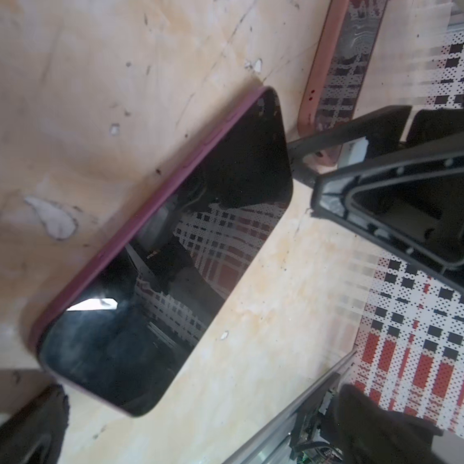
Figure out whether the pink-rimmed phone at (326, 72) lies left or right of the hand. right
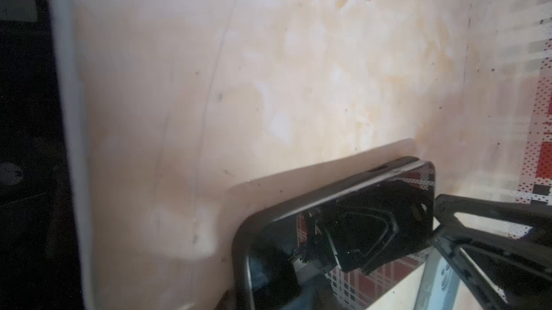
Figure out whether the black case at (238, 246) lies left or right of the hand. left
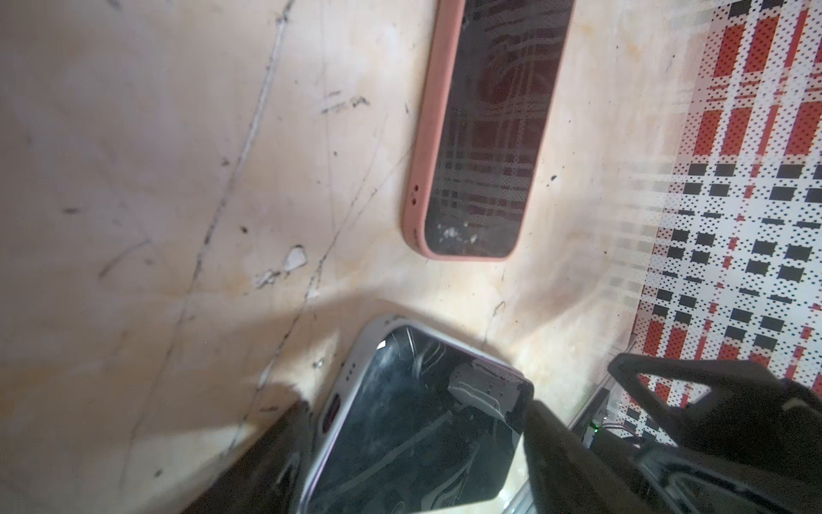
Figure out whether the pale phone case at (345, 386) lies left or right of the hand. left
